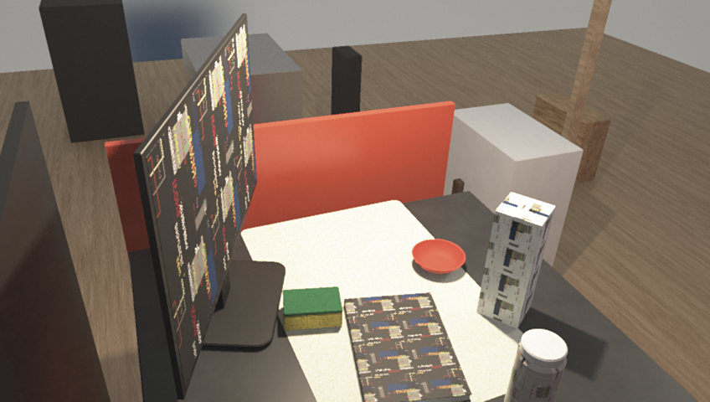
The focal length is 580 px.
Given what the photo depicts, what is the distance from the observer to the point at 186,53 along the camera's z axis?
2.497 meters

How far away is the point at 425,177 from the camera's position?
1463 millimetres

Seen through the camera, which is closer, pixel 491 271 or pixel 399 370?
pixel 399 370

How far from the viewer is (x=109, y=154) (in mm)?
1139

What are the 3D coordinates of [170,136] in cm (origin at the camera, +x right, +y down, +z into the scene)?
(-20.0, -7.0, 62.6)

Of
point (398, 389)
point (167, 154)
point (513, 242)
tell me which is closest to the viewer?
point (167, 154)

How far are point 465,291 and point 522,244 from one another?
0.627ft

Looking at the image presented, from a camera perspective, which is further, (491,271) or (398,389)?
(491,271)

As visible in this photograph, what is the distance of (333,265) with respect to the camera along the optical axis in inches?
43.28

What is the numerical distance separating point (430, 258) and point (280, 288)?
30.1 cm

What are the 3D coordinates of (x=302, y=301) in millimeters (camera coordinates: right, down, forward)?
(-86, 167, 954)

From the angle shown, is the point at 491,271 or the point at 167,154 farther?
the point at 491,271

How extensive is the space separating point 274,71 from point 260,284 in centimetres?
142.9

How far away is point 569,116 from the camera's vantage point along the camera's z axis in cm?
237.6

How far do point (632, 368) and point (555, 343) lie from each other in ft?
0.841

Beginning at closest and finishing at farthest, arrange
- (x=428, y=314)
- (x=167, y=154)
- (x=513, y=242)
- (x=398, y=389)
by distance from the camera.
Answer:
(x=167, y=154), (x=398, y=389), (x=513, y=242), (x=428, y=314)

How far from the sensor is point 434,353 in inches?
35.21

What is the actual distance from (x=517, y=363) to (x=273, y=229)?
0.607 metres

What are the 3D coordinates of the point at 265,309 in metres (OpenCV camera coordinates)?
(-0.150, 0.183, 0.974)

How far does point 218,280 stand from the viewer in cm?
87.8

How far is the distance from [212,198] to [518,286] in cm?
50.0

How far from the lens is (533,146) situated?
209.9 cm

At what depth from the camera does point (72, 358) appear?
3.020ft
